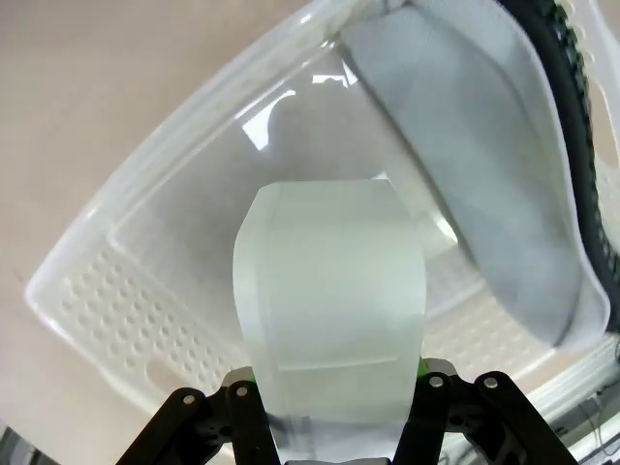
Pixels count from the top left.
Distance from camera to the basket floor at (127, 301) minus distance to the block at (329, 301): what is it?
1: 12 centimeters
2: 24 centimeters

1

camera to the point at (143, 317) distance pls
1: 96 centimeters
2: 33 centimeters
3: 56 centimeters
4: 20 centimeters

4

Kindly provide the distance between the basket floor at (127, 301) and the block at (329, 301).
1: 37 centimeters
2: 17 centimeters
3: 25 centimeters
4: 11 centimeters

2

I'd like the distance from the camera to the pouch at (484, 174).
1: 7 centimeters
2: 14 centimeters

2

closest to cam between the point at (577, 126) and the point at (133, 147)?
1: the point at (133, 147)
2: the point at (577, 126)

2

